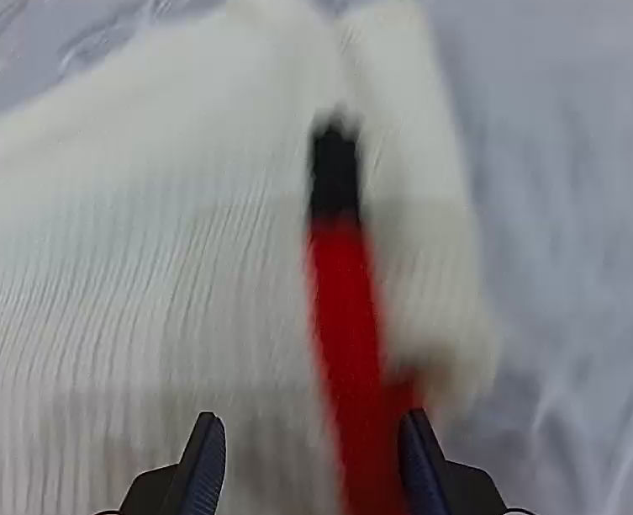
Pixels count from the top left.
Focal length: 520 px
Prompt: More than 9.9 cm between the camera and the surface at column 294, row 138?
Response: Yes.

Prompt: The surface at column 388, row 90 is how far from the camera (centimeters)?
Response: 21.0 cm.

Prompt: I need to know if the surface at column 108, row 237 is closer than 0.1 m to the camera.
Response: No.

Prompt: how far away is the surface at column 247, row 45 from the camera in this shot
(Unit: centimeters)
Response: 25.4 cm.

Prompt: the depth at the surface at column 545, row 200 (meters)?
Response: 0.171 m.

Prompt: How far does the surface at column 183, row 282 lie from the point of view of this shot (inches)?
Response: 7.4 in.

